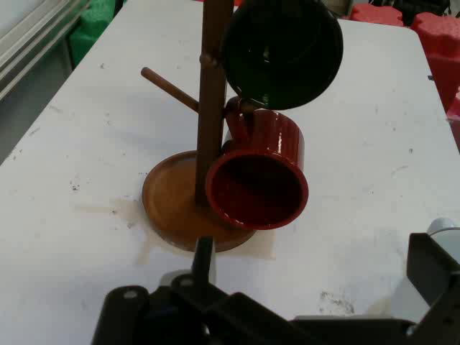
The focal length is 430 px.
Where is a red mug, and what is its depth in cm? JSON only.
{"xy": [256, 182], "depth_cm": 49.1}
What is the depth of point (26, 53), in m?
0.789
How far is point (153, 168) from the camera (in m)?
0.517
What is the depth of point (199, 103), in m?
0.389
